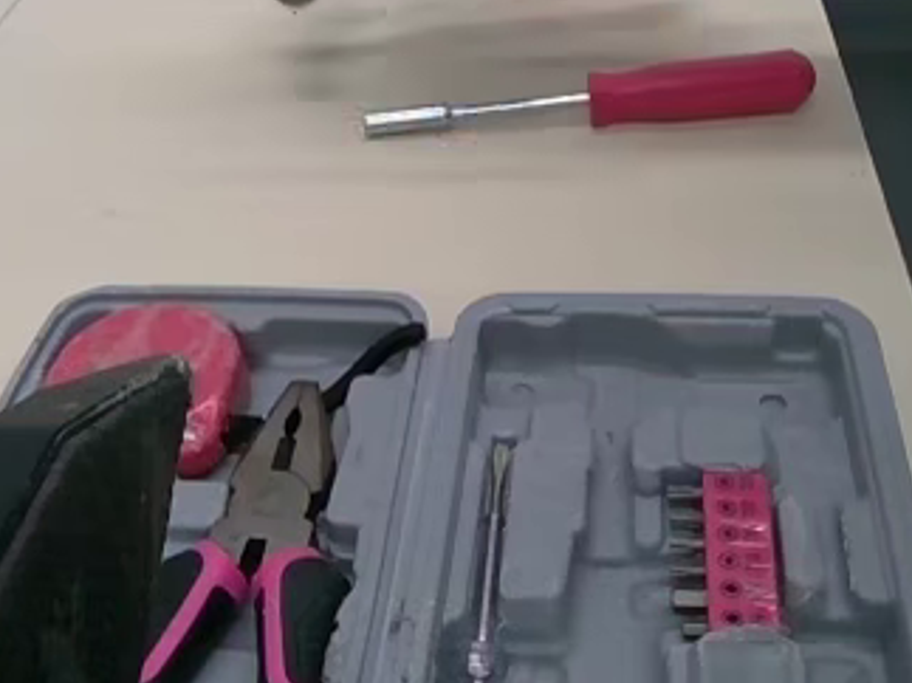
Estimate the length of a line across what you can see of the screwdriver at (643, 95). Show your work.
True size ≈ 17.3 cm
Edges: (362, 124), (814, 79)
Size in pixels = sqrt((814 - 362)^2 + (124 - 79)^2) = 454 px
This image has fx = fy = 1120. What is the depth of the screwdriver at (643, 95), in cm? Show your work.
Distance = focal length * true size / size in pixels = 1120 * 17.3 / 454 = 42.7 cm
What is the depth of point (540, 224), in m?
0.388
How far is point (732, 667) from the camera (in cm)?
23.8
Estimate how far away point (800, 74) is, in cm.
41.7
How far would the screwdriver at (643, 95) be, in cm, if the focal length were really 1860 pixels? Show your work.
Distance = focal length * true size / size in pixels = 1860 * 17.3 / 454 = 70.9 cm
